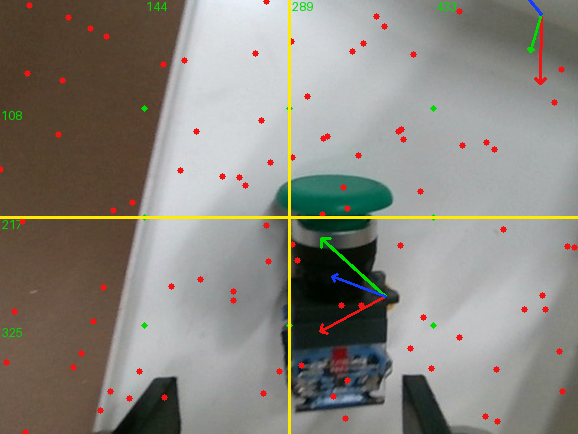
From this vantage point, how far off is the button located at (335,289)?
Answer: about 20 centimeters
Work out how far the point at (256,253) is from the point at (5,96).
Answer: about 15 centimeters
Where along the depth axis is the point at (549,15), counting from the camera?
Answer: about 21 centimeters
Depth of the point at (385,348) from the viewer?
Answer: about 20 centimeters
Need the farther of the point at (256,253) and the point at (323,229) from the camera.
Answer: the point at (256,253)
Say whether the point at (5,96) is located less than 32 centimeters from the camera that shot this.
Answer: yes
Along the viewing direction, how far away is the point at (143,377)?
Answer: about 24 centimeters
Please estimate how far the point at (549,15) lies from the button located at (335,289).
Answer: about 16 centimeters
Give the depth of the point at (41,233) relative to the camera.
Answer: about 26 centimeters
